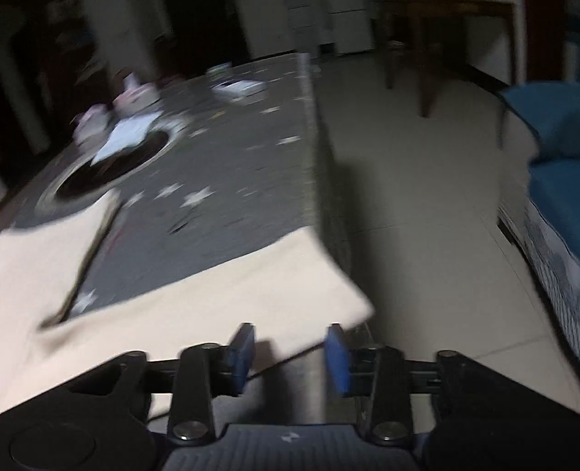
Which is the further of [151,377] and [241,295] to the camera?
[241,295]

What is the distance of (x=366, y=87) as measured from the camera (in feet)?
8.925

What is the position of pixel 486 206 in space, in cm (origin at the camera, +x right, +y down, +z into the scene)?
(80.3, -12.5, 122.0)

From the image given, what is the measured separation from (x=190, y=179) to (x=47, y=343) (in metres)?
0.229

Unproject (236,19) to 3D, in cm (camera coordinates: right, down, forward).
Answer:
(-74.1, -303.2, 404.1)

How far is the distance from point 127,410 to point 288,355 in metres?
0.115

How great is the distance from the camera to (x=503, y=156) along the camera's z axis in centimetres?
93.2

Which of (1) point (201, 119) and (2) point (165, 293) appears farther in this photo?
(1) point (201, 119)

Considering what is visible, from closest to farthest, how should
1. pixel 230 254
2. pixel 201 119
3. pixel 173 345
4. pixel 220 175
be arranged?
pixel 173 345, pixel 230 254, pixel 220 175, pixel 201 119

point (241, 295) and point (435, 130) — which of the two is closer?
point (241, 295)

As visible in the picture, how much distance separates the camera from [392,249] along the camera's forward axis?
3.842 feet

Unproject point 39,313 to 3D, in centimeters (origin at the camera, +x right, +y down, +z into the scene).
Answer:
(-21.6, 6.5, 22.8)

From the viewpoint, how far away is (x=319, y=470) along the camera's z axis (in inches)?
1.72

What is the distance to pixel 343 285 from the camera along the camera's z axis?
0.613ft

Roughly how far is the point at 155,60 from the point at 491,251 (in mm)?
4323

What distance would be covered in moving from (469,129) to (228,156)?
6.190 feet

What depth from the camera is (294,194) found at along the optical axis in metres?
0.286

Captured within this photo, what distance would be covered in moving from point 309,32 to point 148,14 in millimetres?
2241

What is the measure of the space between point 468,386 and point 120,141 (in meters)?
0.687

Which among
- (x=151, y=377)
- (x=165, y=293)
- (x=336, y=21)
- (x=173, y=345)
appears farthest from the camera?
(x=336, y=21)

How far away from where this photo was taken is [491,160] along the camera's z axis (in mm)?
1472

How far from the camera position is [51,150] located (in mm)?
3911

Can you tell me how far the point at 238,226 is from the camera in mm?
266
